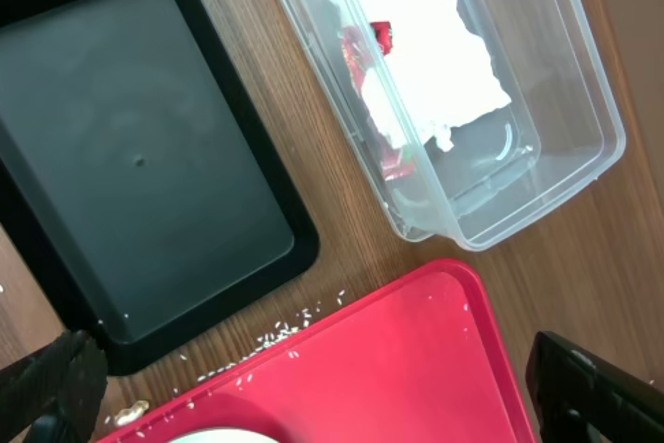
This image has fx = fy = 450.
Move the end effector until it points at the red serving tray @ (395, 375) — how far in each direction, sideways and vertical? In inches, please. Round it. Answer: 3 inches right and 10 inches down
how far is the red serving tray @ (395, 375) in front of gripper along the direction its pointing
In inches, please. Round it. Answer: about 9 inches
